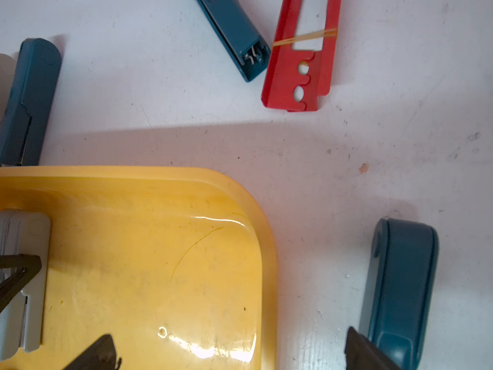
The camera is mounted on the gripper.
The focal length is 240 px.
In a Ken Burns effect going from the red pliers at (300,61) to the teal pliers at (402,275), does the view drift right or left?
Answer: right
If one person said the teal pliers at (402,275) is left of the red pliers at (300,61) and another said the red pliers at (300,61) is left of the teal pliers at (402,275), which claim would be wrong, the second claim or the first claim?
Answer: the first claim
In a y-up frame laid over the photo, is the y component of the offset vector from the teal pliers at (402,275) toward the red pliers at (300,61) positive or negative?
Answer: positive
